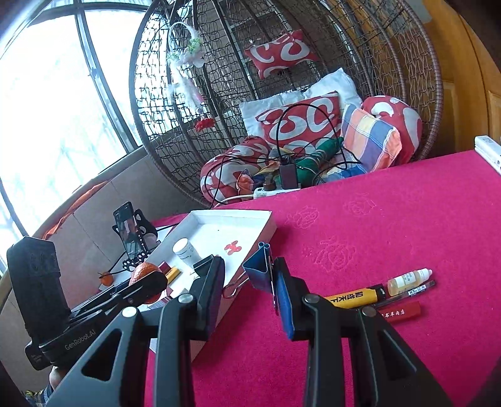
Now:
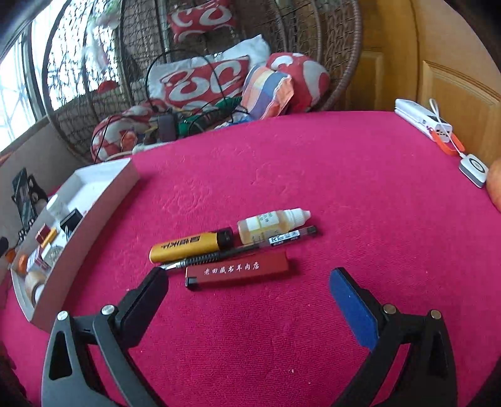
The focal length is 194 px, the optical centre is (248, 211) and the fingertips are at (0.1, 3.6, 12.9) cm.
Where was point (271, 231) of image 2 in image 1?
[410, 286]
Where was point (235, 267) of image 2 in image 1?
[389, 313]
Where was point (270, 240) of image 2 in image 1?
[408, 292]
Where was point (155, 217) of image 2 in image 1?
[310, 271]
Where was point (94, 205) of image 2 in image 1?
[248, 256]
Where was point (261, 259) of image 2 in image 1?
[405, 307]
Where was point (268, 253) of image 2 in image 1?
[408, 302]
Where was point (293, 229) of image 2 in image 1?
[422, 283]
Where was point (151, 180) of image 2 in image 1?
[291, 233]
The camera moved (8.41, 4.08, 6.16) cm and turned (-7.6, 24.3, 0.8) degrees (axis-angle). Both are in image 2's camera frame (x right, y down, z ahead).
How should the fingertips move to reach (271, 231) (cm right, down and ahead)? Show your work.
In image 1: (410, 286)
Lens distortion: too large to triangulate
Depth: about 15.1 cm
Right of the camera = (x - centre x) * depth / focal length = (271 - 248) * 15.1 / 194 = 1.8 cm
Down from the camera = (y - centre y) * depth / focal length = (231 - 211) * 15.1 / 194 = 1.6 cm
Offset = (right, down, depth) - fingertips = (1.8, 1.6, 15.1) - (0.1, 3.6, 12.9) = (1.7, -2.0, 2.2) cm
Would closing now pinch that exact spot? no
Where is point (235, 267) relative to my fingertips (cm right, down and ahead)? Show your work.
In image 1: (389, 313)
Lens distortion: too large to triangulate
Depth: about 13.6 cm
Right of the camera = (x - centre x) * depth / focal length = (235 - 248) * 13.6 / 194 = -0.9 cm
Down from the camera = (y - centre y) * depth / focal length = (267 - 211) * 13.6 / 194 = 3.9 cm
Offset = (right, down, depth) - fingertips = (-0.9, 3.9, 13.6) - (0.1, 3.6, 12.9) = (-1.0, 0.3, 0.7) cm
Would closing now pinch that exact spot? maybe
